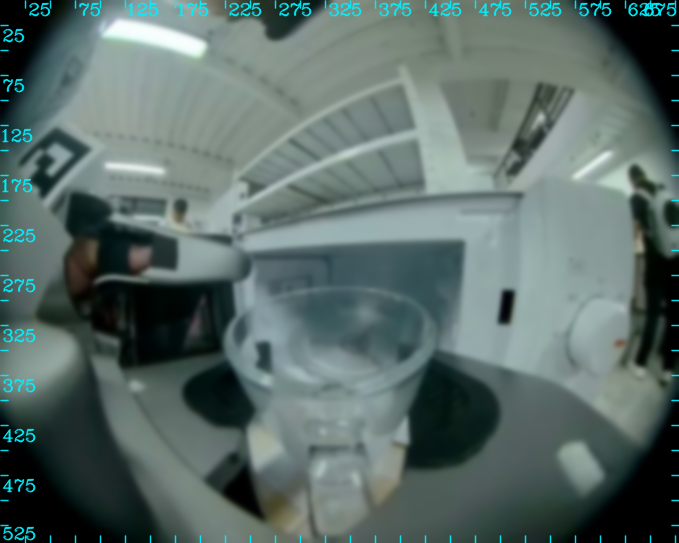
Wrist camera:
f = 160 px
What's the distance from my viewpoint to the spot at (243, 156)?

about 243.1 centimeters

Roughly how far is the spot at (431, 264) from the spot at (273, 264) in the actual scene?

about 31.9 centimeters

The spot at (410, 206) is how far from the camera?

about 10.3 centimeters

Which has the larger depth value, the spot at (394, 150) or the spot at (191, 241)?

the spot at (394, 150)

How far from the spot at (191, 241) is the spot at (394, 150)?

about 92.8 centimeters

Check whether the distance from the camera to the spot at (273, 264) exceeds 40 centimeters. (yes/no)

no

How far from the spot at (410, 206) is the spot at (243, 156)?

about 362.7 centimeters

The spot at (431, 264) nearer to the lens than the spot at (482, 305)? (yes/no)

no

